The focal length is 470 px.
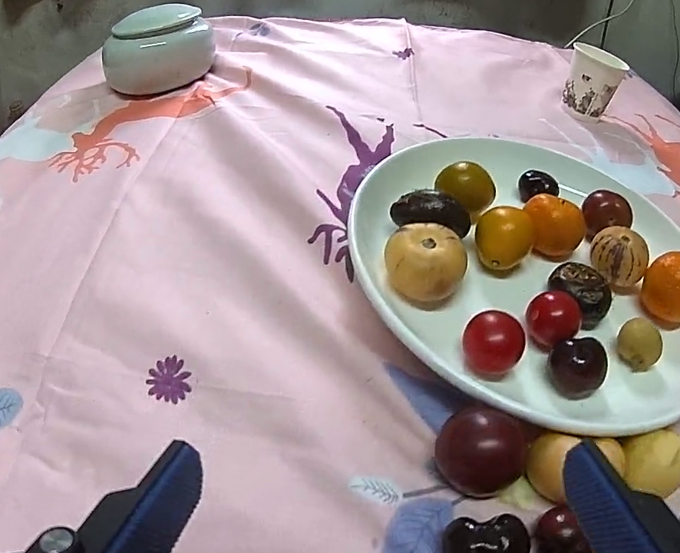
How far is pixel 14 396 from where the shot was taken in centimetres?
21.2

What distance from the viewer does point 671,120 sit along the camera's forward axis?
501 millimetres

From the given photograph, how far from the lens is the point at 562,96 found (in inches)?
20.83

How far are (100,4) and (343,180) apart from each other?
3.659 feet

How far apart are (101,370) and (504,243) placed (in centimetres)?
24.1

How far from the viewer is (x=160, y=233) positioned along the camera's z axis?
1.012 ft

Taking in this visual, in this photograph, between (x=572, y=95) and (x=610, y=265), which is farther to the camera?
(x=572, y=95)

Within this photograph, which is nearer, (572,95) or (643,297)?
(643,297)

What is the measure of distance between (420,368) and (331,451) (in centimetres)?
6.3

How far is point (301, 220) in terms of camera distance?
1.036ft

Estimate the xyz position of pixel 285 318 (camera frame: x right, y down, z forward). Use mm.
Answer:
(-30, 23, 261)

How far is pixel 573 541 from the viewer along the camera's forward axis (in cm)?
15.1

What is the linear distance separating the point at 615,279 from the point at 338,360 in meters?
0.185

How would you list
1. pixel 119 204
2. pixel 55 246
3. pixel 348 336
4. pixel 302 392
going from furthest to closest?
1. pixel 119 204
2. pixel 55 246
3. pixel 348 336
4. pixel 302 392

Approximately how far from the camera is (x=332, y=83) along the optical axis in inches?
19.66

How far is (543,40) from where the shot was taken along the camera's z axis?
1.082 metres

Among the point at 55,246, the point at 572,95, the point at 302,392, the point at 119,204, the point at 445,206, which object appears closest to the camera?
the point at 302,392

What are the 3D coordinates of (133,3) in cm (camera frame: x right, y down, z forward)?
(-54.9, -71.7, 100.1)

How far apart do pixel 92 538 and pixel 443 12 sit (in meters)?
1.270

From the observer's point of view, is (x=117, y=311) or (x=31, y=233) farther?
(x=31, y=233)

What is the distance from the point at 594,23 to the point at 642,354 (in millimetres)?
1199

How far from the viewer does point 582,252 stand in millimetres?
306

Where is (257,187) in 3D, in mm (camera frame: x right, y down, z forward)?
(-62, -67, 347)
